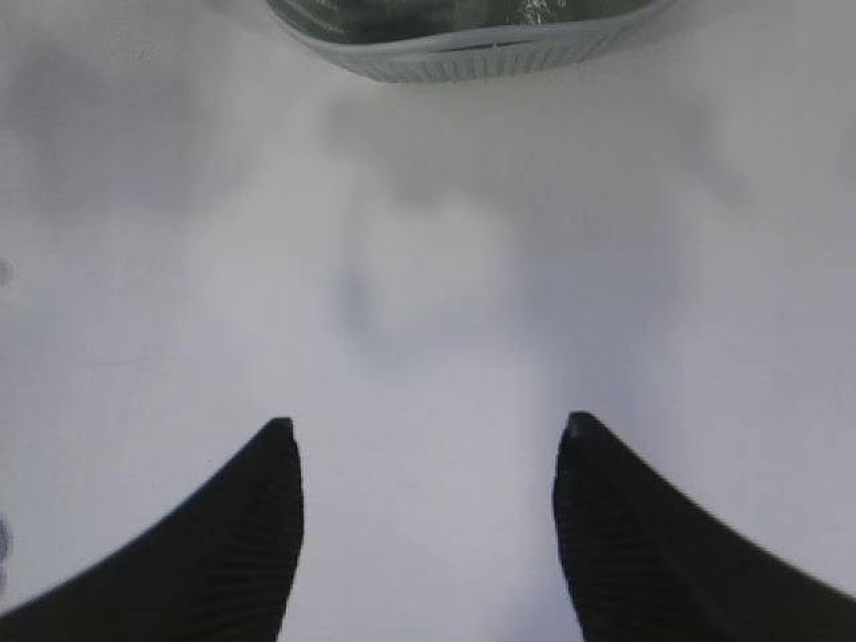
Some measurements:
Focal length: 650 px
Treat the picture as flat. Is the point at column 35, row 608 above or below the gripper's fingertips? below
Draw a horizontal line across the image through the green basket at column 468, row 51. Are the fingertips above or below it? below
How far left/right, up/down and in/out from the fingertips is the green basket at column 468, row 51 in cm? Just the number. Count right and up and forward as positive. (1.7, 5.7, 12.9)
